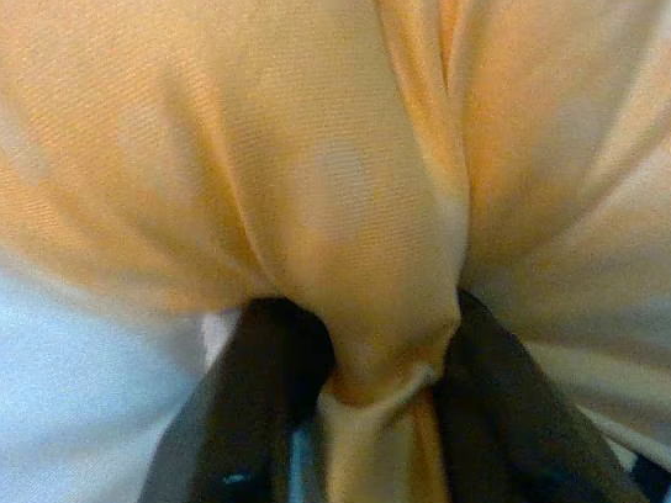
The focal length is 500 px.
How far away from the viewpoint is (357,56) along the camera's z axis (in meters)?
0.062

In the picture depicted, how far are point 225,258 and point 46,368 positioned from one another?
0.043 m

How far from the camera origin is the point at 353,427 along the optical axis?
7.2 cm

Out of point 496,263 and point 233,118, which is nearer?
point 233,118

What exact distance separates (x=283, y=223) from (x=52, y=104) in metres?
0.033

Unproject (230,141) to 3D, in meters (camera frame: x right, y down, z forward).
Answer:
(-0.013, -0.013, 0.061)

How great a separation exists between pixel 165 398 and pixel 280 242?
45 millimetres

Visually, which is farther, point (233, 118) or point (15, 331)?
point (15, 331)

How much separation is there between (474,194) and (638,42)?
29mm

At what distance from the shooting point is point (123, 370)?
0.288ft

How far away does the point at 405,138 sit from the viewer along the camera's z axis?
0.064 m

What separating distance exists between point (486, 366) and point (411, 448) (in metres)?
0.019

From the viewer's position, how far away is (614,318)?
8.2cm

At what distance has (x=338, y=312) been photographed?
2.69 inches

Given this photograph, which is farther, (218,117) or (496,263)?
(496,263)

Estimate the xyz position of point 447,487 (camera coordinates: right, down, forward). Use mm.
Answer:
(16, 34, 70)

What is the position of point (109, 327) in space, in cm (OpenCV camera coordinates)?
(-3.9, 1.3, 8.5)

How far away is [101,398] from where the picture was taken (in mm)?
88

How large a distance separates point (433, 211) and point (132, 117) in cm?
4.0

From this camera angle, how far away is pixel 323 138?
6.1 cm

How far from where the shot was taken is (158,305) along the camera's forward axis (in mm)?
83
